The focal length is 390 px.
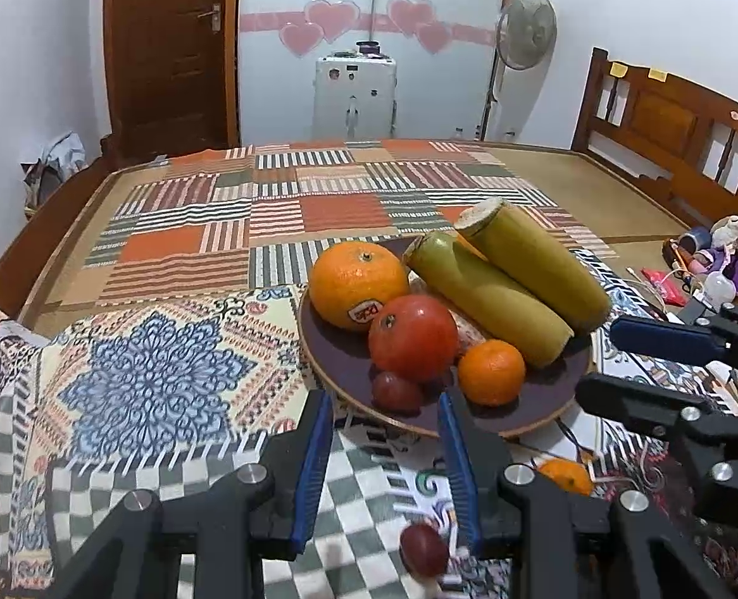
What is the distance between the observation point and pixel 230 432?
19.9 centimetres

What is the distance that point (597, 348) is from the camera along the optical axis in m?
0.260

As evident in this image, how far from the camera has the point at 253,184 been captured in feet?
3.041

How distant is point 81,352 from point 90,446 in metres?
0.090

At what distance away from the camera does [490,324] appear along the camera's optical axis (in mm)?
223

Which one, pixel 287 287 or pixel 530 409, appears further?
pixel 287 287

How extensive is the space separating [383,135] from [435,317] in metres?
1.699

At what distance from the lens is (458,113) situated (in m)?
2.081

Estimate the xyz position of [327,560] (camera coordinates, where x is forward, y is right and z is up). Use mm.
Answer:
(145, -20, -117)

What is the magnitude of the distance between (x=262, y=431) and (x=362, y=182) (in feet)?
2.759

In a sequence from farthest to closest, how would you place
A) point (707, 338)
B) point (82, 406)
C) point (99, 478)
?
point (82, 406)
point (99, 478)
point (707, 338)

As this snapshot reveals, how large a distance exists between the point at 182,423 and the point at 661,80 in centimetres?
167.3

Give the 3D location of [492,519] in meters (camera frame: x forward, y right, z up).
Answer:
(0.066, 0.024, -0.044)

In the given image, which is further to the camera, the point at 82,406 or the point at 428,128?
the point at 428,128

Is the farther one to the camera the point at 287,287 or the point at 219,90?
the point at 219,90

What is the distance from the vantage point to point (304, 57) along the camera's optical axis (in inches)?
67.58

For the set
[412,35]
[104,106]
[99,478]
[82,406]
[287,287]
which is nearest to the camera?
[99,478]

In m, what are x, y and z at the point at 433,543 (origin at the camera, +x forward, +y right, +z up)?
(0.141, 0.027, -0.104)

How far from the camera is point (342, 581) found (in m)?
0.138

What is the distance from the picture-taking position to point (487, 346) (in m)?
0.202

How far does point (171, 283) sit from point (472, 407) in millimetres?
571

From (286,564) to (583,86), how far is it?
6.423 feet

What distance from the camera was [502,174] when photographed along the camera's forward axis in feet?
3.614
